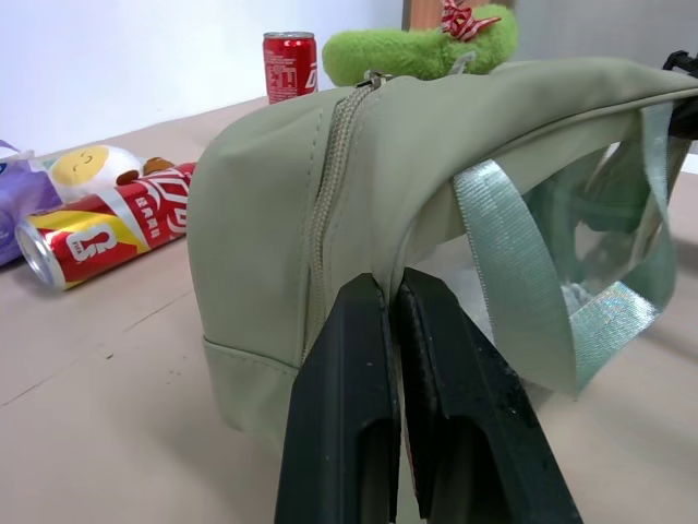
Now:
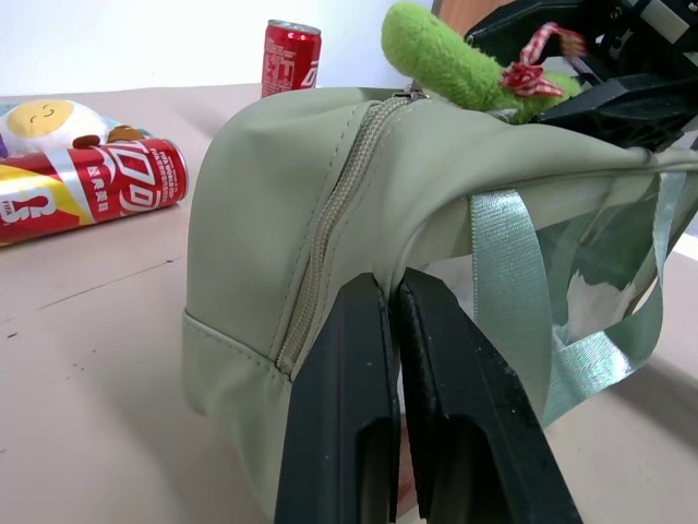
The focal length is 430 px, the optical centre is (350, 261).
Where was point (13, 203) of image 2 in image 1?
[81, 243]
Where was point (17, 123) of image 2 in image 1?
[63, 174]
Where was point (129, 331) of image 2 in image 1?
hidden
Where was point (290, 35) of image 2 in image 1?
[287, 43]
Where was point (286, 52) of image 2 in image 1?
[286, 60]
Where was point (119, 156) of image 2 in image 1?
[160, 184]
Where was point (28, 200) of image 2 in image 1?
[93, 237]
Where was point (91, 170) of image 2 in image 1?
[139, 202]
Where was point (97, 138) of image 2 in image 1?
[136, 172]
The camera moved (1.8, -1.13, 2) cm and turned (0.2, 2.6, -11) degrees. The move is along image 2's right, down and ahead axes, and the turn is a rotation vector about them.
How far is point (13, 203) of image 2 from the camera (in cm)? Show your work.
Match in image 1: (81, 243)
Lens distortion: too large to triangulate
Estimated depth ≈ 25.9 cm
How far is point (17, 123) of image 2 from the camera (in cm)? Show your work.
Match in image 1: (63, 174)
Lens distortion: too large to triangulate
Estimated depth ≈ 32.3 cm
